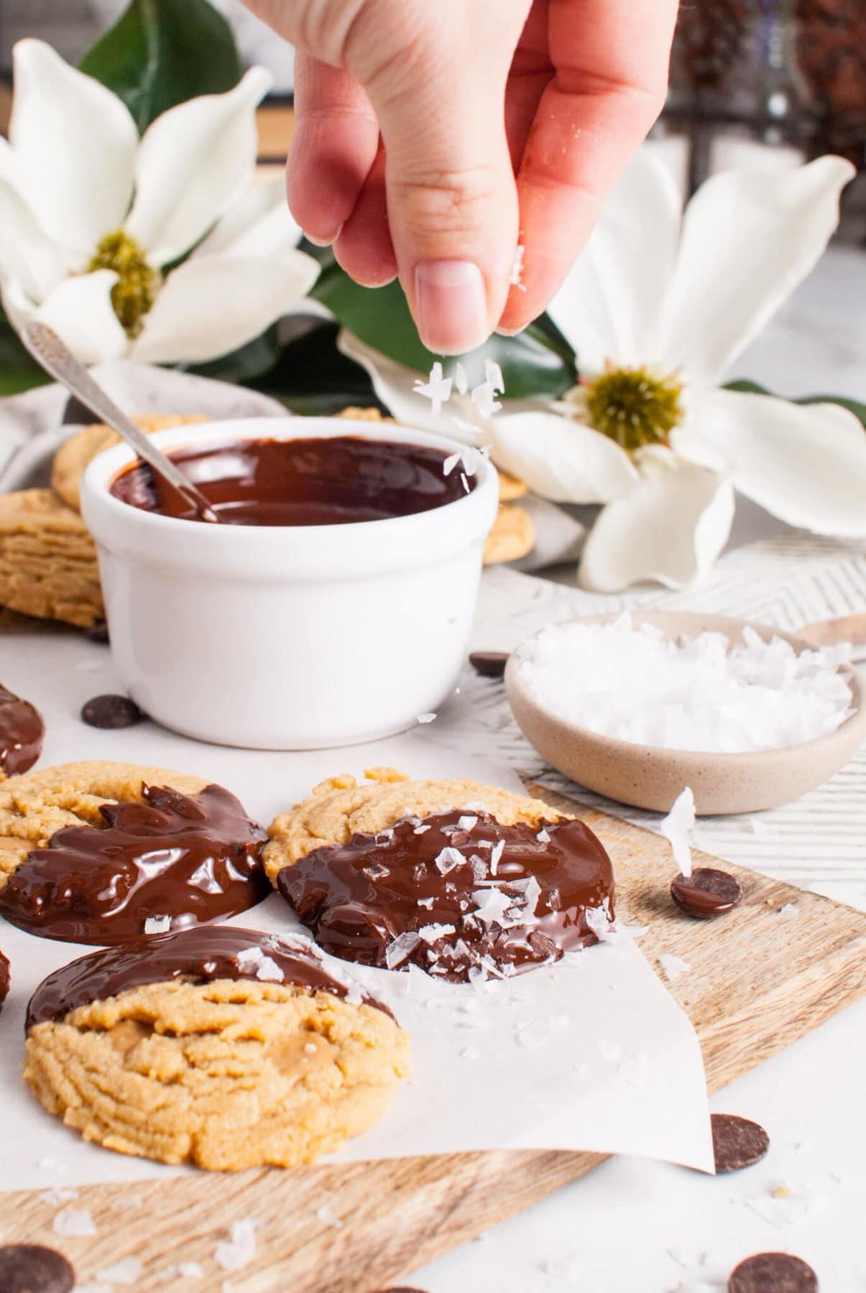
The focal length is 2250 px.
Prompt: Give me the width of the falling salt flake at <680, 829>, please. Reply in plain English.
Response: The breadth of the falling salt flake at <680, 829> is about 7 mm.

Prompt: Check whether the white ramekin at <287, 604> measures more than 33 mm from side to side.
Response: Yes

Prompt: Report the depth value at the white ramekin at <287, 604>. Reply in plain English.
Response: Relative to the camera, the white ramekin at <287, 604> sits at a depth of 499 mm.

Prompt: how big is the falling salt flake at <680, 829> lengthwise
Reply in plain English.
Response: At its longest, the falling salt flake at <680, 829> measures roughly 18 mm.

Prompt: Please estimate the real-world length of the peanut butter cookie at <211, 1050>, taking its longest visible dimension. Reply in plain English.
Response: At its longest, the peanut butter cookie at <211, 1050> measures roughly 65 mm.

